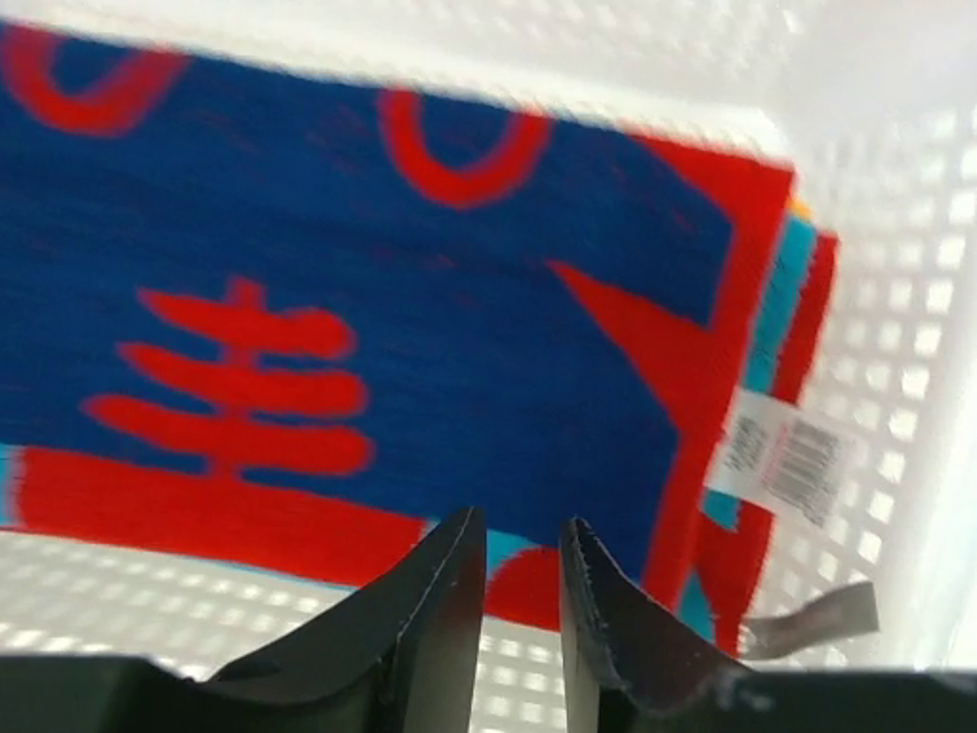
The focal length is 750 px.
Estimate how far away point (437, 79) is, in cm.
25.3
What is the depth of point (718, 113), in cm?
25.3
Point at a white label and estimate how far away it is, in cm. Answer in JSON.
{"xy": [783, 460], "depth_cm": 20.6}
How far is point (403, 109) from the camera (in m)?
0.180
